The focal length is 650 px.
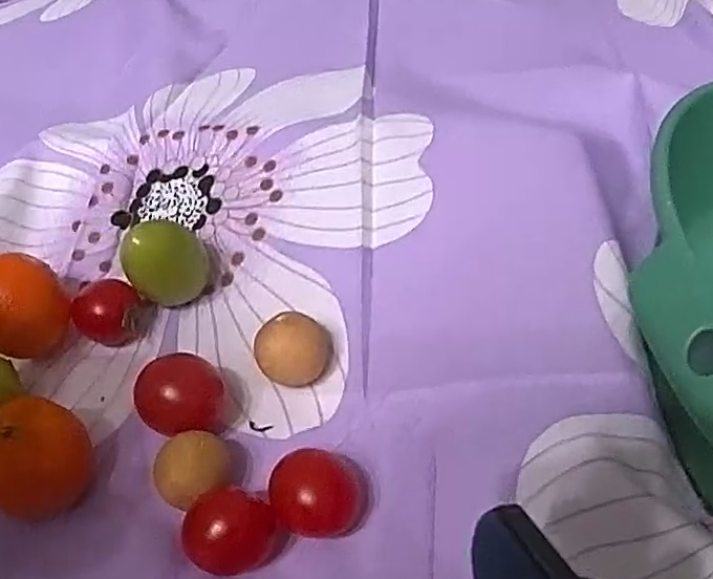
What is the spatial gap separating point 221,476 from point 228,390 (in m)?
0.045

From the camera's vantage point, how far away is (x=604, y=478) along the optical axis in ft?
0.532

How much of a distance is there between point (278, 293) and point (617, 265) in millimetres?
133

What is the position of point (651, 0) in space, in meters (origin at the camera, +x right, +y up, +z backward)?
(0.239, 0.220, -0.428)

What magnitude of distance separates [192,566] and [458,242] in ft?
0.502

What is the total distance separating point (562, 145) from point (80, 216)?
0.743 ft

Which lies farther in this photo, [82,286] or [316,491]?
[82,286]

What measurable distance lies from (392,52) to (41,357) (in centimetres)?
27.4

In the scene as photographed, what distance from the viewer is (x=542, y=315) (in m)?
0.215

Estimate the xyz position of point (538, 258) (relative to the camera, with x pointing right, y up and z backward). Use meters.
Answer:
(0.068, 0.012, -0.233)

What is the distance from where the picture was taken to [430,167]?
0.894ft

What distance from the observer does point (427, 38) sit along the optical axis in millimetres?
399

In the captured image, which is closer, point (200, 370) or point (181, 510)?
point (181, 510)

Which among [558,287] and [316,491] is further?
[558,287]

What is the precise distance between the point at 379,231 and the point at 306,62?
0.161m

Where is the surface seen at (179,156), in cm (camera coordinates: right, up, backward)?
(-8.3, 6.4, -29.5)

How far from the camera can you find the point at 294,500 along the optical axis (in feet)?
0.586

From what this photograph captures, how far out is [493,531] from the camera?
108 mm

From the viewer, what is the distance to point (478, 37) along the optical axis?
15.60 inches

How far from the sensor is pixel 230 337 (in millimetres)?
249

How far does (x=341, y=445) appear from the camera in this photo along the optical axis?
212 mm

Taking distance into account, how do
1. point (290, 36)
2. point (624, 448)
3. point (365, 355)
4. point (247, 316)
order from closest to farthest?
point (624, 448) < point (365, 355) < point (247, 316) < point (290, 36)

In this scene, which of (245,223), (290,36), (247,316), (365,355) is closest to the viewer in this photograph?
(365,355)
